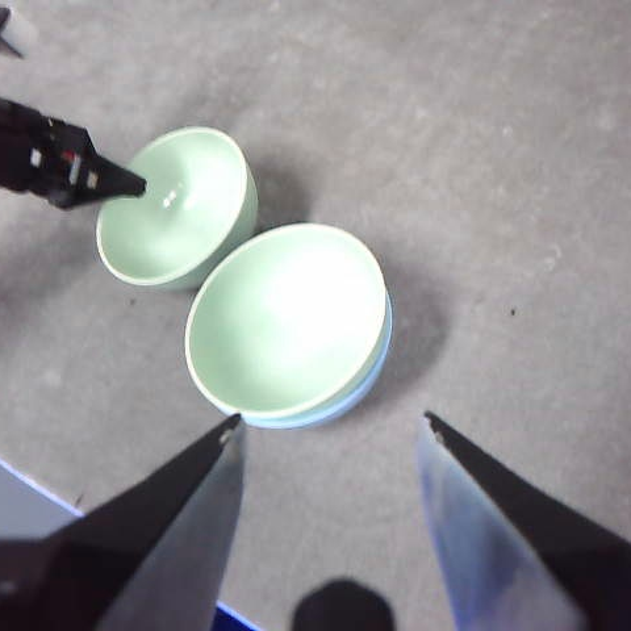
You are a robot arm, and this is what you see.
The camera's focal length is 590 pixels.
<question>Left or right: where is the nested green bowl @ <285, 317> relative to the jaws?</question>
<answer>The answer is left.</answer>
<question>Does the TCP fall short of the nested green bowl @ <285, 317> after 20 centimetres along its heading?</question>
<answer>Yes.</answer>
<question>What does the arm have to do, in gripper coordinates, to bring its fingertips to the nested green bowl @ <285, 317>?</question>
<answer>You'd move 3.3 centimetres to the left, 8.2 centimetres down and 27.6 centimetres forward.</answer>
